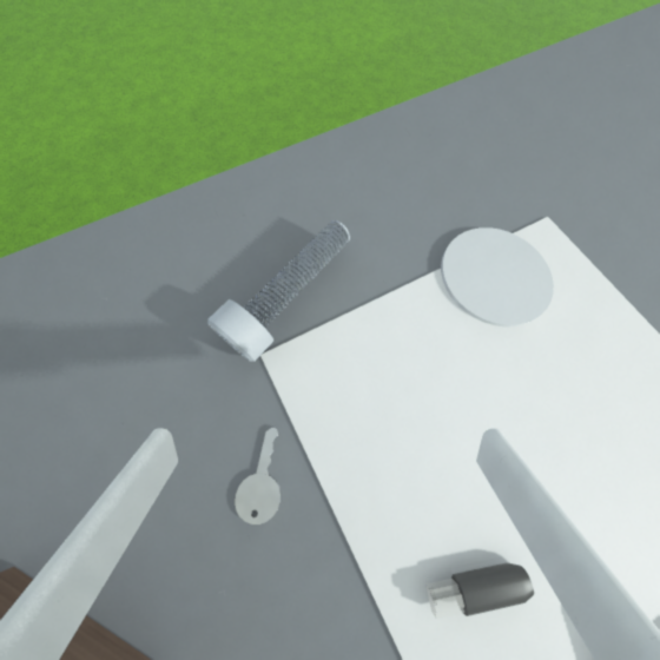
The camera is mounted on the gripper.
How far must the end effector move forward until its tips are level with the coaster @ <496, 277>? 13.8 centimetres in the pointing direction.
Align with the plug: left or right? Going by the photo, right.
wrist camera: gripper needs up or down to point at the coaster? Head up to aim at the coaster.
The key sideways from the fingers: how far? Probably 3.9 centimetres to the left.
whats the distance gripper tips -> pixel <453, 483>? Pixel <453, 483> is 11.5 centimetres away.
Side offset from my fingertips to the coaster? Approximately 12.8 centimetres to the right.
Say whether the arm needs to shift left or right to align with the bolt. Going by the photo, left.
